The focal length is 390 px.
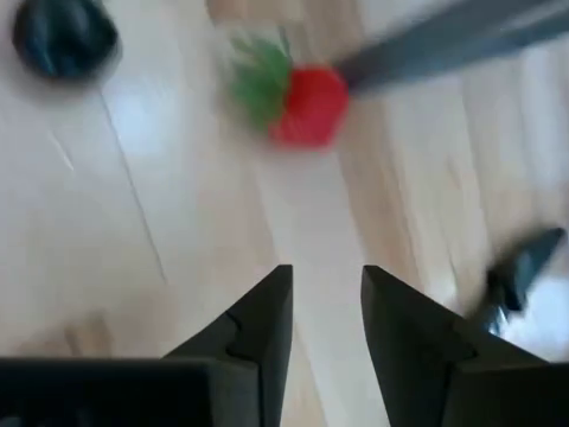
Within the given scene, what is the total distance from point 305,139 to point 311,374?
9.5cm

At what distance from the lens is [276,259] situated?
0.490 feet

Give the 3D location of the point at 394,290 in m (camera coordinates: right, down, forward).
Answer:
(0.025, 0.017, 0.087)

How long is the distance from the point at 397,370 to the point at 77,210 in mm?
96

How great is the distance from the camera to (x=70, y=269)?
111mm

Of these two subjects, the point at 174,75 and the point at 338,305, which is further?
the point at 338,305

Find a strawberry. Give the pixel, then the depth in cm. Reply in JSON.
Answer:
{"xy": [313, 106], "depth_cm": 13.7}

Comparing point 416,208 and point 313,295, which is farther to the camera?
point 416,208

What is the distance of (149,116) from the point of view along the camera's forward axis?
0.407 feet

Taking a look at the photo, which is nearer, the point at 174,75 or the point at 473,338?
the point at 473,338

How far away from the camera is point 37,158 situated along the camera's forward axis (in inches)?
4.21

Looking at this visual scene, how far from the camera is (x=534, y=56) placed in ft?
0.886

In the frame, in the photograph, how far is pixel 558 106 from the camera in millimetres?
292

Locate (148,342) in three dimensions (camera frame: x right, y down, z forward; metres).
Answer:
(-0.043, 0.041, 0.122)

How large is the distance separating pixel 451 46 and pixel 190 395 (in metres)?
0.126

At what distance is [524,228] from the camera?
0.850 ft

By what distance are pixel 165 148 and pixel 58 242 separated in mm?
42

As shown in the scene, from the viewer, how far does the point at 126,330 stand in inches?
4.66
